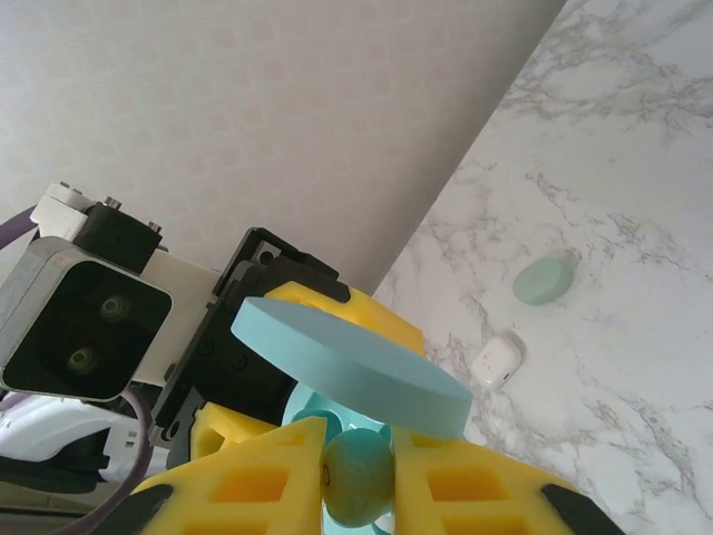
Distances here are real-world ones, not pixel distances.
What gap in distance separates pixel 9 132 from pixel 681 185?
2.412 feet

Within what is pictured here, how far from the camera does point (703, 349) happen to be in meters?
0.346

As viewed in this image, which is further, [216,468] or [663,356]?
[663,356]

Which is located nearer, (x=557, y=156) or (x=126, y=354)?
(x=126, y=354)

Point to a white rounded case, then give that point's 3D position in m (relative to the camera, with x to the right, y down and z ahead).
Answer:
[497,359], at (0.155, 0.097, 0.483)

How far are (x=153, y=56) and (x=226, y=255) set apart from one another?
29.2cm

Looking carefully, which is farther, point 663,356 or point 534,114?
point 534,114

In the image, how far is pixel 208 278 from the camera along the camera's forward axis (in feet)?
0.598

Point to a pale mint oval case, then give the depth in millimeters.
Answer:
(543,280), 469 millimeters

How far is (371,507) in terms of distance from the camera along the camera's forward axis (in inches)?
3.17

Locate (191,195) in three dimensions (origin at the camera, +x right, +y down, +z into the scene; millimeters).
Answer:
(-240, -109, 634)

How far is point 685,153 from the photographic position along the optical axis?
0.413 metres

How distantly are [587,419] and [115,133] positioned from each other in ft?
2.069

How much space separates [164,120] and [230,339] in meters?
0.508

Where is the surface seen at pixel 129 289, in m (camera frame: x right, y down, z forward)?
(-0.071, 0.006, 0.138)

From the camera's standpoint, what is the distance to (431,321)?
613 mm

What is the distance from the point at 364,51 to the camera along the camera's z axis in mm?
630

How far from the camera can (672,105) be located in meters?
0.441

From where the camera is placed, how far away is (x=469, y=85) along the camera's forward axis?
71.2 cm
